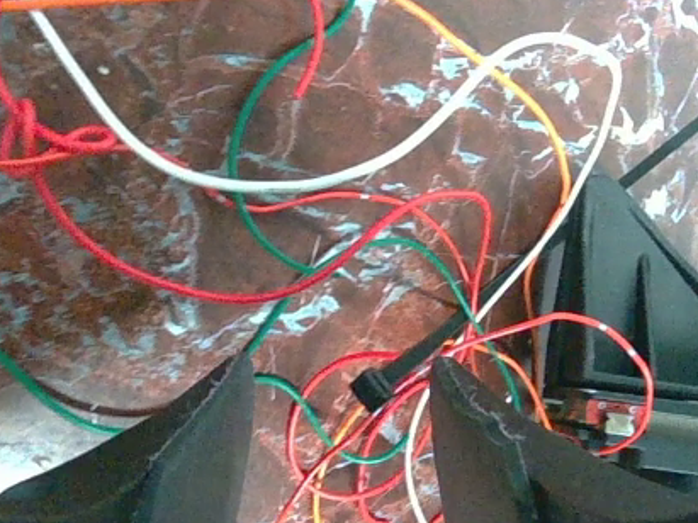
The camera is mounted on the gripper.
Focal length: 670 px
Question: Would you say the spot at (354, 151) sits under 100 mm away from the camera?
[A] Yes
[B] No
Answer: B

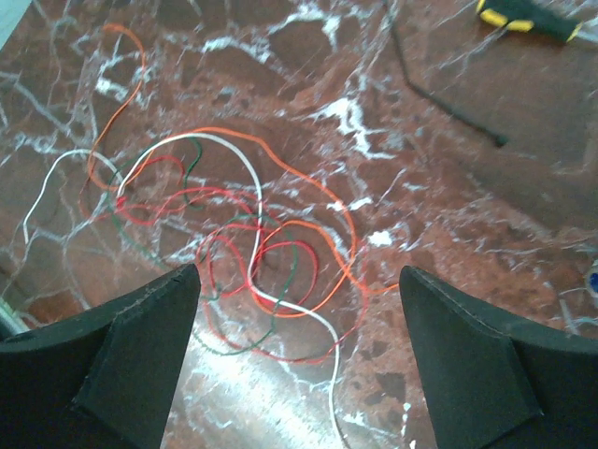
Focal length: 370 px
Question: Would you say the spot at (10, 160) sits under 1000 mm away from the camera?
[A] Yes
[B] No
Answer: A

